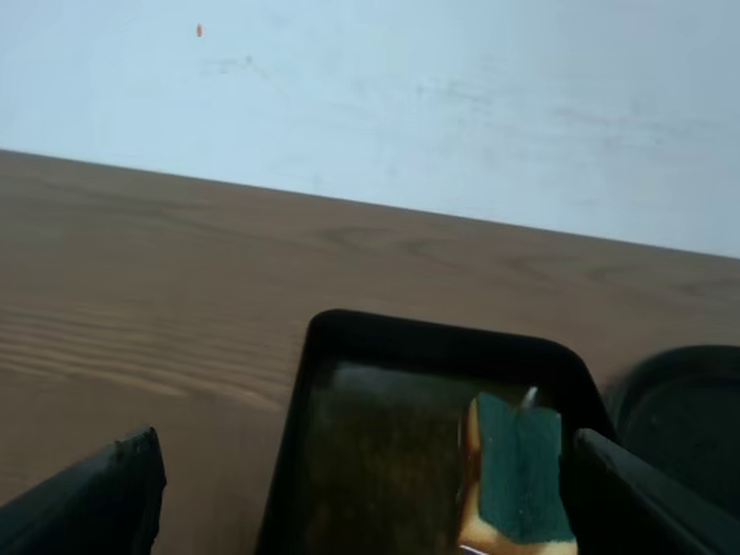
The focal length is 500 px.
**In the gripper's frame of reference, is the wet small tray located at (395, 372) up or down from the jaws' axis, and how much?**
down 14.3 cm

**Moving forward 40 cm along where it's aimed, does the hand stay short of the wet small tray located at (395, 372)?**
no

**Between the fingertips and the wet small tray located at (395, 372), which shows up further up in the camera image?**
the wet small tray located at (395, 372)

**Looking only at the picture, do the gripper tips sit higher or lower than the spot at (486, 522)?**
higher

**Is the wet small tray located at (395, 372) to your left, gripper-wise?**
no

